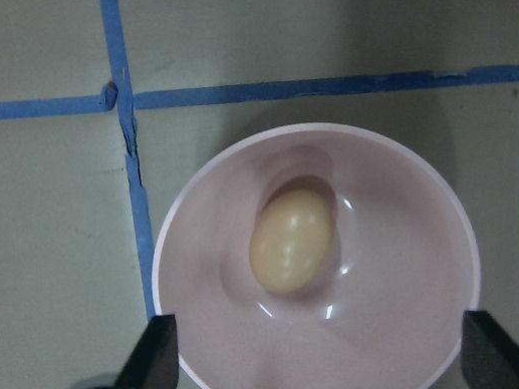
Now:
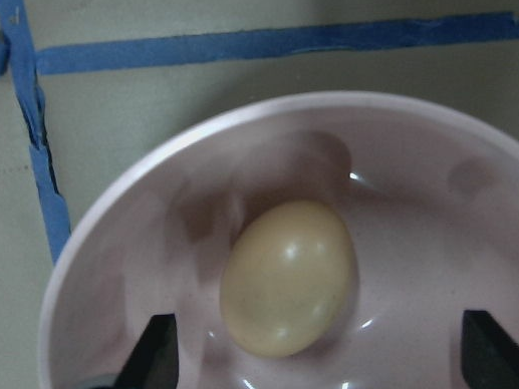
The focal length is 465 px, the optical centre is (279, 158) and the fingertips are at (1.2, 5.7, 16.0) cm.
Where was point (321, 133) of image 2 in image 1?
[312, 147]
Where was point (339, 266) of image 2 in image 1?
[324, 233]
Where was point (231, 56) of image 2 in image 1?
[255, 98]
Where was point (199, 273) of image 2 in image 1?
[235, 237]
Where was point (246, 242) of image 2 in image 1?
[266, 216]
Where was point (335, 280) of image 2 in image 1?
[320, 239]
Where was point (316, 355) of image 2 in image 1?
[311, 292]
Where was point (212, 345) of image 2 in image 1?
[243, 284]
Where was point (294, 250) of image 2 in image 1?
[296, 220]
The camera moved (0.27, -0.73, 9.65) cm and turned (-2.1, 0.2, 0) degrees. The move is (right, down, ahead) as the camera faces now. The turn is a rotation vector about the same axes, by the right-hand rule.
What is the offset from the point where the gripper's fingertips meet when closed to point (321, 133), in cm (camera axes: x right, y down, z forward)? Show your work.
Match in image 1: (312, 147)
Lens distortion: small
Corrected for the turn = (312, 147) rotated by (2.1, -0.2, 0) degrees = (310, 130)
Shift in x = 310 - 321 = -11 px
Pixels from centre = 310 - 279 = 31 px
Depth = (focal length · move right - pixels from centre · move ahead) / shift = (465 · 0.27 - 31 · 9.65) / (-11) = (125.55 - 299.15) / (-11) = -173.6 / (-11) = 15.8 cm
Right of the camera = (x - centre x) · depth / focal length = (321 - 279) · 15.8 / 465 = 1.4 cm
Down from the camera = (y - centre y) · depth / focal length = (133 - 158) · 15.8 / 465 = -0.8 cm
Offset = (right, down, depth) - fingertips = (1.4, -0.8, 15.8) - (1.2, 5.7, 16.0) = (0.2, -6.5, -0.2) cm
Between the fingers? no
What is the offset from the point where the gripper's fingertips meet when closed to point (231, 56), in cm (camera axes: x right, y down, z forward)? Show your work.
Match in image 1: (255, 98)
Lens distortion: small
Corrected for the turn = (255, 98) rotated by (2.1, -0.2, 0) degrees = (253, 81)
Shift in y = 81 - 56 = 25 px
Pixels from centre = 81 - 158 = -77 px
Depth = (focal length · move down - pixels from centre · move ahead) / shift = (465 · (-0.73) - (-77) · 9.65) / 25 = (-339.45 - (-743.05)) / 25 = 403.6 / 25 = 16.1 cm
Right of the camera = (x - centre x) · depth / focal length = (231 - 279) · 16.1 / 465 = -1.7 cm
Down from the camera = (y - centre y) · depth / focal length = (56 - 158) · 16.1 / 465 = -3.5 cm
Offset = (right, down, depth) - fingertips = (-1.7, -3.5, 16.1) - (1.2, 5.7, 16.0) = (-2.9, -9.2, 0.1) cm
Between the fingers? no
